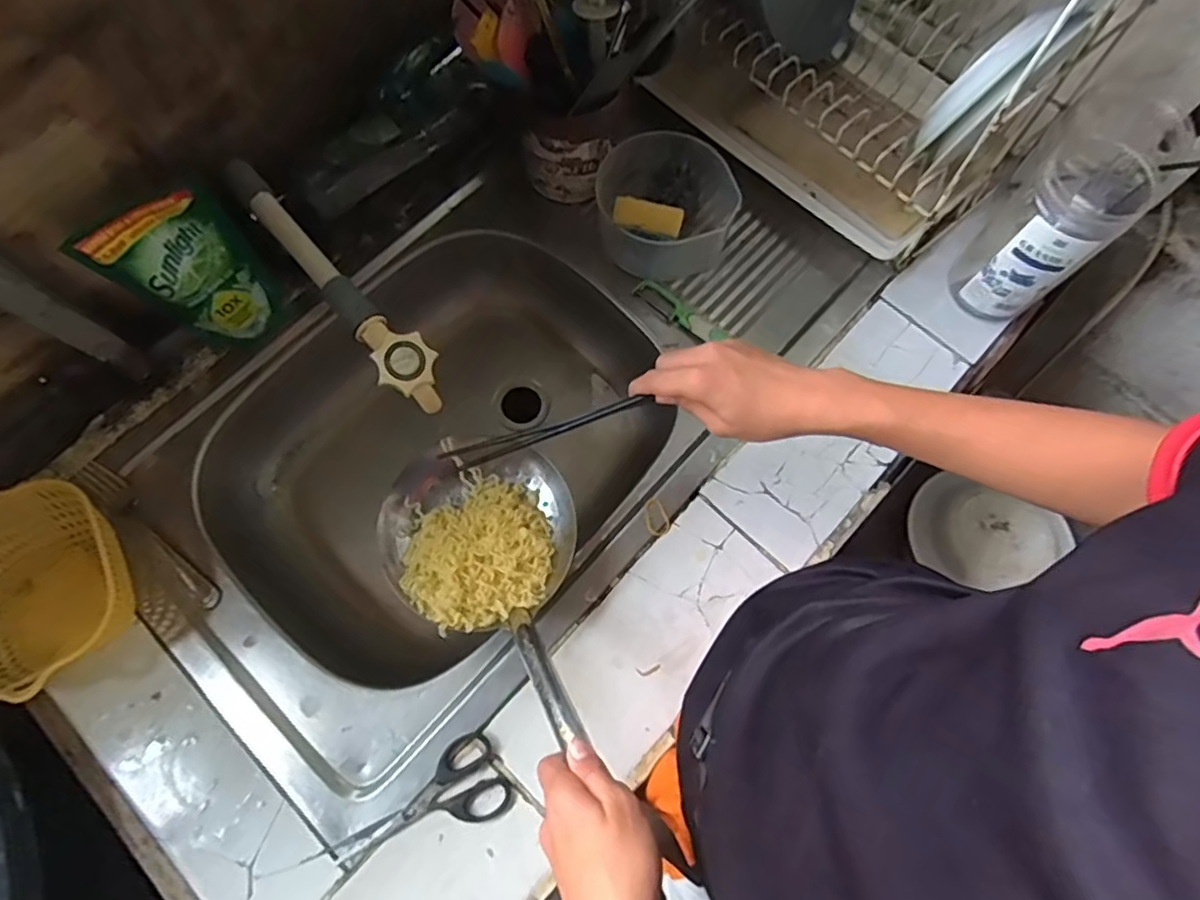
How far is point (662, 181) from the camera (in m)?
0.63
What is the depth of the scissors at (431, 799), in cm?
52.6
